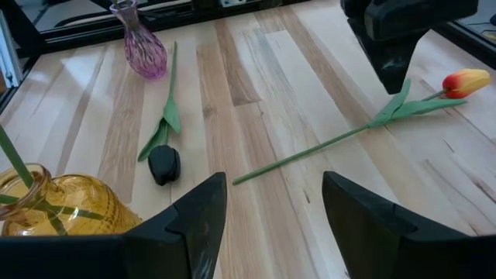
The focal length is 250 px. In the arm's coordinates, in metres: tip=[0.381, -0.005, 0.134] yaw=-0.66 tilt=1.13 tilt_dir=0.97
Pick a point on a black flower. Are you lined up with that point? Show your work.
Black flower: pixel (162, 162)
Where the gripper would land if lowered straight down: (284, 277)
Gap right in the image ≈ -0.118 m
Gap up in the image ≈ 0.105 m
Image right, in the arm's axes = (cos(yaw), sin(yaw)) = (cos(-0.66), sin(-0.66)) = (0.790, -0.613)
Image up, in the arm's axes = (-sin(yaw), cos(yaw)) = (0.613, 0.790)
Move = gap right × image right + gap up × image up = -0.118 × (0.790, -0.613) + 0.105 × (0.613, 0.790) = (-0.029, 0.155) m
Goal = tip + move = (0.381, -0.005) + (-0.029, 0.155) = (0.352, 0.150) m
Length of the move = √((-0.029)² + 0.155²) = 0.158 m
Lined up (within 0.02 m)? 0.158 ≥ 0.02, so no
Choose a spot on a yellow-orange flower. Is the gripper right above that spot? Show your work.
Yellow-orange flower: pixel (333, 139)
Where the gripper would land if lowered straight down: (284, 277)
Gap right in the image ≈ 0.070 m
Gap up in the image ≈ 0.140 m
Image right, in the arm's axes = (cos(yaw), sin(yaw)) = (cos(-0.66), sin(-0.66)) = (0.790, -0.613)
Image up, in the arm's axes = (-sin(yaw), cos(yaw)) = (0.613, 0.790)
Move = gap right × image right + gap up × image up = 0.070 × (0.790, -0.613) + 0.140 × (0.613, 0.790) = (0.141, 0.068) m
Goal = tip + move = (0.381, -0.005) + (0.141, 0.068) = (0.522, 0.063) m
Length of the move = √(0.141² + 0.068²) = 0.157 m
Lined up (within 0.02 m)? 0.157 ≥ 0.02, so no
